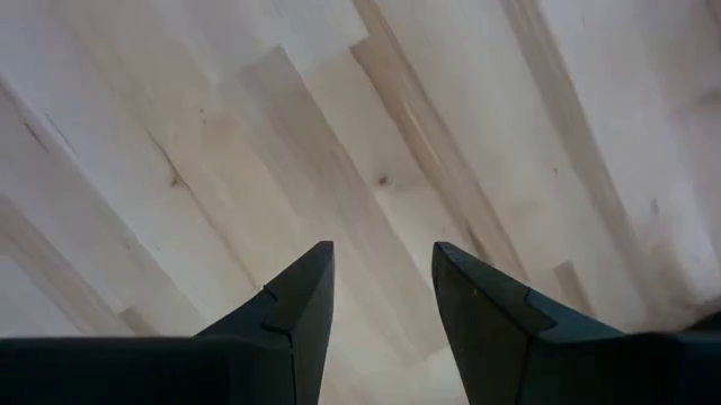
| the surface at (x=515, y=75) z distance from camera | 0.205 meters. |
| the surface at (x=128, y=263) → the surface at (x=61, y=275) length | 0.042 meters. |
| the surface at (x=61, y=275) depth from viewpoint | 0.220 meters. |
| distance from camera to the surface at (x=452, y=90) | 0.206 meters. |
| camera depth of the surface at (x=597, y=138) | 0.217 meters. |
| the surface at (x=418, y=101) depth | 0.206 meters. |
